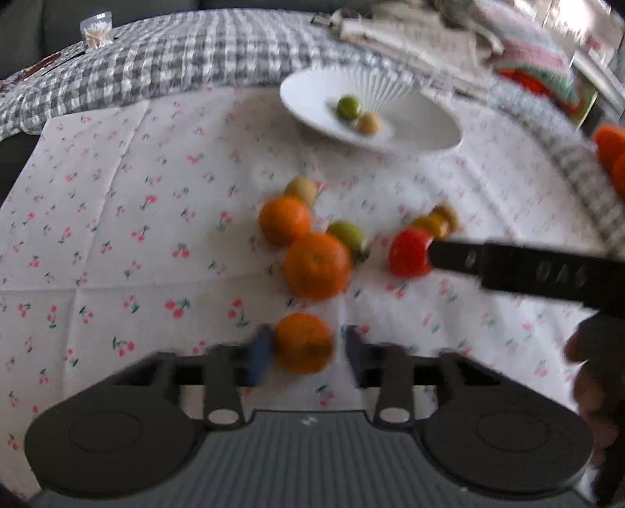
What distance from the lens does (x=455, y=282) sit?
0.213 metres

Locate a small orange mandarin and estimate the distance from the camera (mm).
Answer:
(303,342), 136 mm

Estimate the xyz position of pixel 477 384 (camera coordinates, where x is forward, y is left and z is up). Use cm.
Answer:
(7.3, -5.2, -3.8)

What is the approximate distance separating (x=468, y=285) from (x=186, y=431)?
0.226 m

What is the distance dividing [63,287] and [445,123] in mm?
432

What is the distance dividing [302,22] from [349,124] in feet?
1.445

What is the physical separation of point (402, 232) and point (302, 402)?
5.29 inches

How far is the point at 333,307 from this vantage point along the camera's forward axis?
192 mm

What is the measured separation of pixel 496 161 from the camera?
330 mm

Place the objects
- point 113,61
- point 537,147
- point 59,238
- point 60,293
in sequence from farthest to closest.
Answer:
1. point 537,147
2. point 113,61
3. point 59,238
4. point 60,293

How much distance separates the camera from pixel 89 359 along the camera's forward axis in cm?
14.8

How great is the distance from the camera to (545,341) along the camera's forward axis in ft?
0.621

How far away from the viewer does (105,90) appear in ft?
0.955

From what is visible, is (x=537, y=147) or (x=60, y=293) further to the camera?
(x=537, y=147)

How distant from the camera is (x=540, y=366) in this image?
17.6 centimetres

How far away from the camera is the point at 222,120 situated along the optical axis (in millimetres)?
299

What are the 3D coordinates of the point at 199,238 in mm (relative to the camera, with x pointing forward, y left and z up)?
(212, 83, 18)

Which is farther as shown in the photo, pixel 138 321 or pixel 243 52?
pixel 243 52
